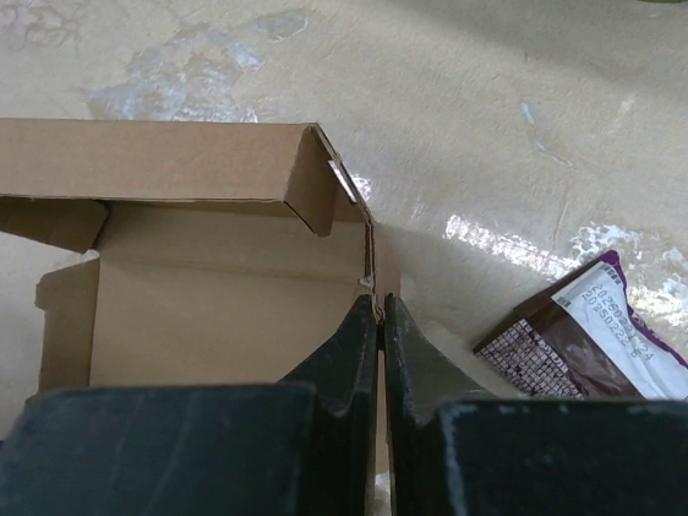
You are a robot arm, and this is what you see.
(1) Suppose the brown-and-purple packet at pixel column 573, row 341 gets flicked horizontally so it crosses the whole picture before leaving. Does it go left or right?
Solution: Left.
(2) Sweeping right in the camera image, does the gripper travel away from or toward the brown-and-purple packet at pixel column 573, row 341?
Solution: Toward.
